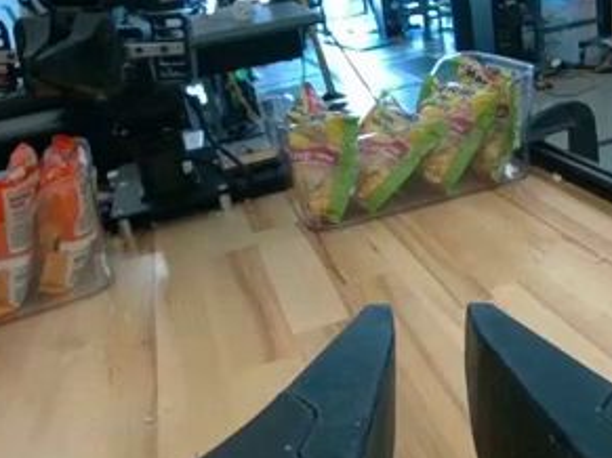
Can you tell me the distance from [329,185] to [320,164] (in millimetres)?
21

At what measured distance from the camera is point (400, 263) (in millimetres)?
549

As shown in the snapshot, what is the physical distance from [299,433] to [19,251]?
0.573 meters

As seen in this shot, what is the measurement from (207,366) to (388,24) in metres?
4.561

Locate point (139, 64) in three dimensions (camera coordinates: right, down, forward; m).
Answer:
(-0.134, -0.135, 0.566)

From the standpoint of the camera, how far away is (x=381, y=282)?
52.5 cm

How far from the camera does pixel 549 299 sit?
452mm

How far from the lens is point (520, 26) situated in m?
4.436

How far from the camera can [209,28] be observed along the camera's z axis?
1.095 m

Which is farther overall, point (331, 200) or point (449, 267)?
point (331, 200)

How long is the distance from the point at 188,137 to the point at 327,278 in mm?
342

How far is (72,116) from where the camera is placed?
1063 mm

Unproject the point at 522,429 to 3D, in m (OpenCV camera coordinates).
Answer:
(0.025, 0.023, 0.076)

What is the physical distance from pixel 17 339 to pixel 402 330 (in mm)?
310

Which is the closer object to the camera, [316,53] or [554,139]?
[554,139]

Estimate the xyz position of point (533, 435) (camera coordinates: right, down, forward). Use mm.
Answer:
(25, 23, 73)

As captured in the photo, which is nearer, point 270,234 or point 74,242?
point 74,242

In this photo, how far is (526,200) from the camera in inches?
24.21

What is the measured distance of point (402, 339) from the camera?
0.447 meters

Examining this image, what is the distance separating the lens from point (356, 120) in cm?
61.4

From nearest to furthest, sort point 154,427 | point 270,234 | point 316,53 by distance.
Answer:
point 154,427 < point 270,234 < point 316,53

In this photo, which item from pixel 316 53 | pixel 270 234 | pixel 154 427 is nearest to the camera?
pixel 154 427

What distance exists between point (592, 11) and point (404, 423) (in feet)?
16.235
